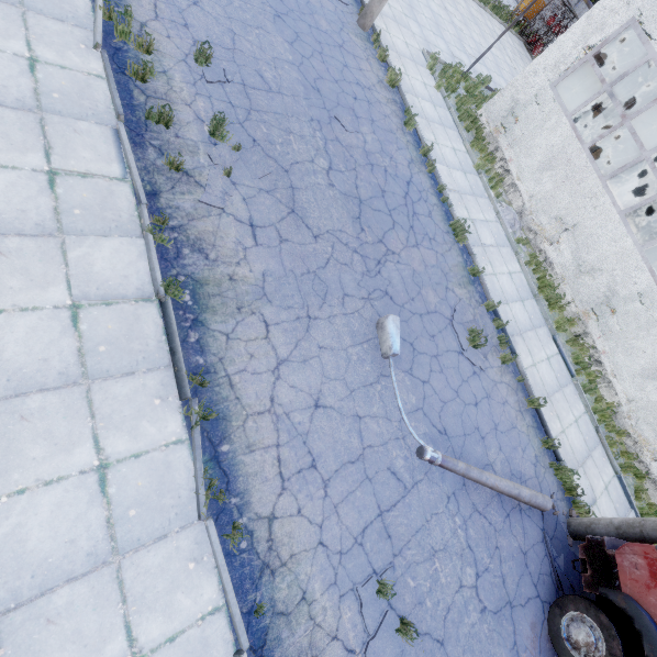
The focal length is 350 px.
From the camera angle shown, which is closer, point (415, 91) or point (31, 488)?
point (31, 488)

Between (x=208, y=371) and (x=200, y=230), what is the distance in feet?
7.86

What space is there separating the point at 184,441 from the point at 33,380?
5.98ft

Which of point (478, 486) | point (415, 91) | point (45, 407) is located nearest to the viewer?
point (45, 407)

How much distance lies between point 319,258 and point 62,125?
14.8ft

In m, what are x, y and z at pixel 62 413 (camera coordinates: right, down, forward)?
(-3.05, 0.97, 4.00)

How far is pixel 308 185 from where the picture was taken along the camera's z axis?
7650 millimetres

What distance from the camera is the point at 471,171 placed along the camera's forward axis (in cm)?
1294

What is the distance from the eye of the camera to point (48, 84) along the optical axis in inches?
203

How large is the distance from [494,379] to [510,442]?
154cm

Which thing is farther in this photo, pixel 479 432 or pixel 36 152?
pixel 479 432

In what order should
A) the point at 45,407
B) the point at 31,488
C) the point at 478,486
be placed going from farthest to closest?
the point at 478,486 → the point at 45,407 → the point at 31,488

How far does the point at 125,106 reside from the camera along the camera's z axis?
5.76 meters

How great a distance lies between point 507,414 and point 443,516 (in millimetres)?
3550

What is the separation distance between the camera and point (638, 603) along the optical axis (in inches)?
246

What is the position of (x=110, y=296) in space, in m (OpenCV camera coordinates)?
(-2.91, -0.44, 4.66)

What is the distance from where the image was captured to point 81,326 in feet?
14.4

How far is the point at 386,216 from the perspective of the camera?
8.90 m

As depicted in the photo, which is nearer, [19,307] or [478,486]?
[19,307]

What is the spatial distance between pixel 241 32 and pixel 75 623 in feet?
35.8

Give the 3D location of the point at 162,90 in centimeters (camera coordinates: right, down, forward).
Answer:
(-303, -433, 628)

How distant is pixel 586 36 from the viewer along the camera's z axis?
1159 cm

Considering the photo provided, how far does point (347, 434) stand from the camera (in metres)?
6.10
